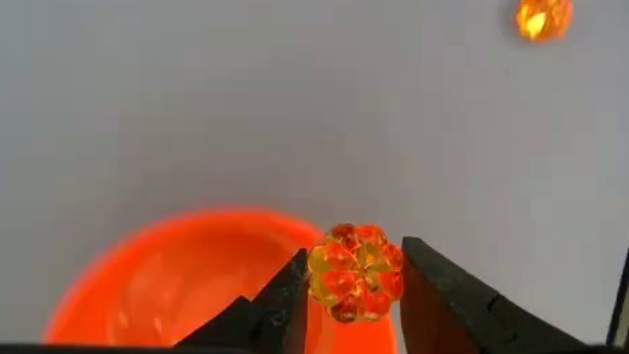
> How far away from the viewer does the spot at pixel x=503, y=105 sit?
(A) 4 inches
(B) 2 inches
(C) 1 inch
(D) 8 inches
(D)
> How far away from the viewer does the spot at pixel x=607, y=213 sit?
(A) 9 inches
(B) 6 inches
(A)
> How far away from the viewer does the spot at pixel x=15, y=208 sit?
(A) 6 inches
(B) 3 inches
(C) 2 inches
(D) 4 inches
(A)
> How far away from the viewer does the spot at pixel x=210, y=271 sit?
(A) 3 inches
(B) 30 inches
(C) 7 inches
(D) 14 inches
(C)
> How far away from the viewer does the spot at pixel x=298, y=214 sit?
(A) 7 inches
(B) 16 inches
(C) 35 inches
(A)
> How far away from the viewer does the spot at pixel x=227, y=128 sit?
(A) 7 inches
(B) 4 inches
(A)
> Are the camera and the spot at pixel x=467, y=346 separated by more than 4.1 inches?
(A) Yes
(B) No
(B)
